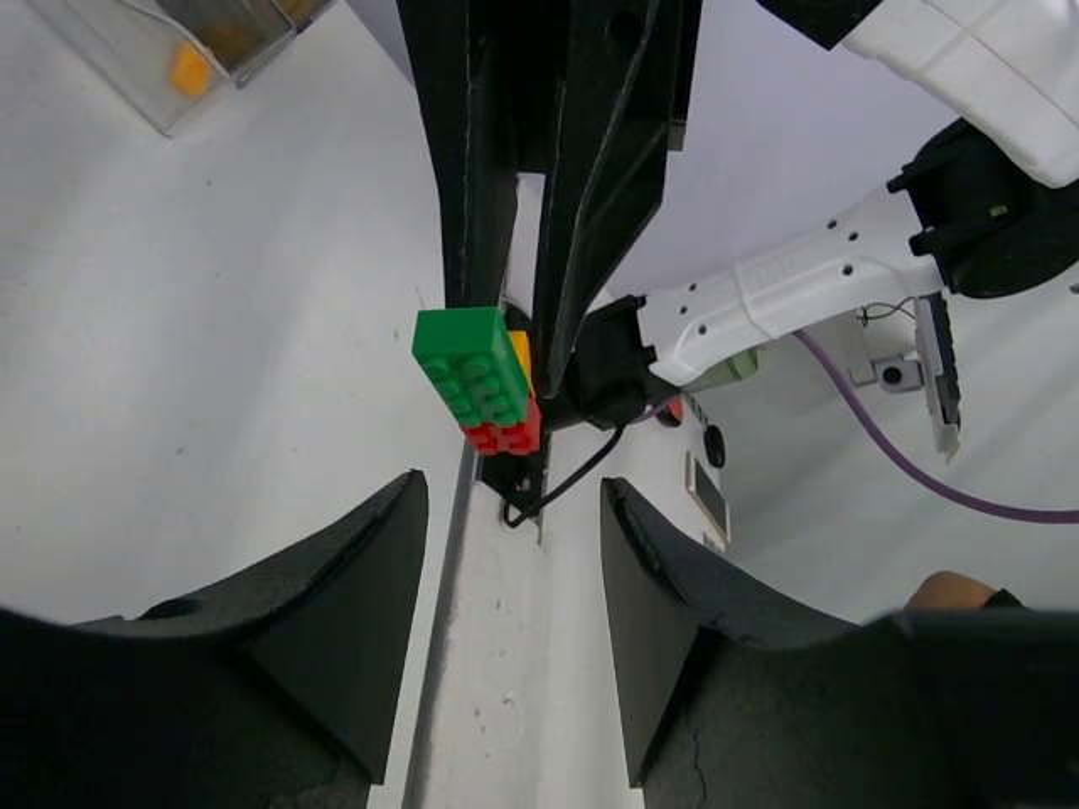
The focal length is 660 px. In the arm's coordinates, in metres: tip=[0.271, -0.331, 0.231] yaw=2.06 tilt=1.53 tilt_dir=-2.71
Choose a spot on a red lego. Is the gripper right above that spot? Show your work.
Red lego: at (493, 439)
Spot straight below the gripper: (58, 638)
Gap right in the picture ≈ -0.007 m (as if seen from straight overhead; perspective puts the point's pixel right of the landing spot)
Gap up in the picture ≈ 0.010 m
Picture right, in the arm's axes = (cos(yaw), sin(yaw)) = (cos(2.06), sin(2.06)) = (-0.470, 0.883)
Picture up, in the arm's axes = (-sin(yaw), cos(yaw)) = (-0.883, -0.470)
Move = gap right × picture right + gap up × picture up = -0.007 × (-0.470, 0.883) + 0.010 × (-0.883, -0.470) = (-0.006, -0.011) m
Goal = tip + move = (0.271, -0.331) + (-0.006, -0.011) = (0.265, -0.342) m
Distance to move = √((-0.006)² + (-0.011)²) = 0.013 m
Lined up (within 0.02 m)? 0.013 < 0.02, so yes
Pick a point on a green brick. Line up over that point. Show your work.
Green brick: at (462, 349)
Spot straight below the gripper: (58, 638)
Gap right in the picture ≈ -0.037 m (as if seen from straight overhead; perspective puts the point's pixel right of the landing spot)
Gap up in the picture ≈ 0.006 m
Picture right, in the arm's axes = (cos(yaw), sin(yaw)) = (cos(2.06), sin(2.06)) = (-0.470, 0.883)
Picture up, in the arm's axes = (-sin(yaw), cos(yaw)) = (-0.883, -0.470)
Move = gap right × picture right + gap up × picture up = -0.037 × (-0.470, 0.883) + 0.006 × (-0.883, -0.470) = (0.012, -0.035) m
Goal = tip + move = (0.271, -0.331) + (0.012, -0.035) = (0.283, -0.366) m
Distance to move = √(0.012² + (-0.035)²) = 0.037 m
Lined up to begin with (within 0.02 m)? 0.037 ≥ 0.02, so no
